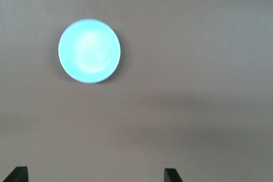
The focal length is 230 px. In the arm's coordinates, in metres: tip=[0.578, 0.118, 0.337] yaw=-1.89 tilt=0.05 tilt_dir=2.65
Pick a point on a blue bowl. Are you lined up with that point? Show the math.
Blue bowl: pixel (89, 51)
Spot straight below the gripper: (108, 90)
Gap right in the image ≈ -0.037 m
Gap up in the image ≈ 0.086 m
Image right, in the arm's axes = (cos(yaw), sin(yaw)) = (cos(-1.89), sin(-1.89)) = (-0.314, -0.949)
Image up, in the arm's axes = (-sin(yaw), cos(yaw)) = (0.949, -0.314)
Move = gap right × image right + gap up × image up = -0.037 × (-0.314, -0.949) + 0.086 × (0.949, -0.314) = (0.093, 0.008) m
Target = tip + move = (0.578, 0.118) + (0.093, 0.008) = (0.671, 0.126) m
Distance to move = √(0.093² + 0.008²) = 0.093 m
Lined up (within 0.02 m)? 0.093 ≥ 0.02, so no
